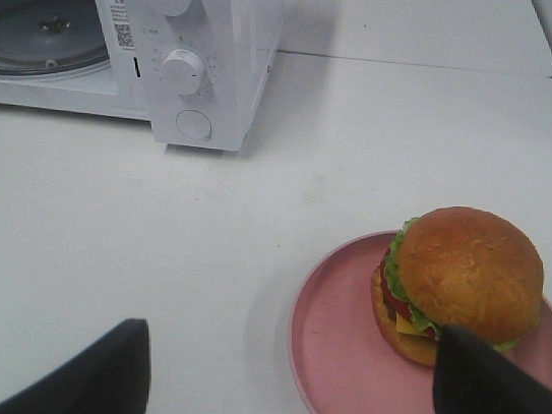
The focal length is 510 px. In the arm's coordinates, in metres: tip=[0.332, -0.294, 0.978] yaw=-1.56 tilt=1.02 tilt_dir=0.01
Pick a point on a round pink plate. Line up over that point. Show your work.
Round pink plate: at (339, 376)
Where the gripper would land: below the image
Error right in the image ≈ 0.035 m
Error up in the image ≈ 0.090 m
Image right, in the arm's axes = (cos(yaw), sin(yaw)) = (cos(-1.56), sin(-1.56)) = (0.011, -1.000)
Image up, in the arm's axes = (-sin(yaw), cos(yaw)) = (1.000, 0.011)
Move = error right × image right + error up × image up = 0.035 × (0.011, -1.000) + 0.090 × (1.000, 0.011) = (0.090, -0.034) m
Goal = tip + move = (0.332, -0.294) + (0.090, -0.034) = (0.422, -0.328) m
Length of the move = √(0.090² + (-0.034)²) = 0.096 m
Lined up to begin with (within 0.02 m)? 0.096 ≥ 0.02, so no
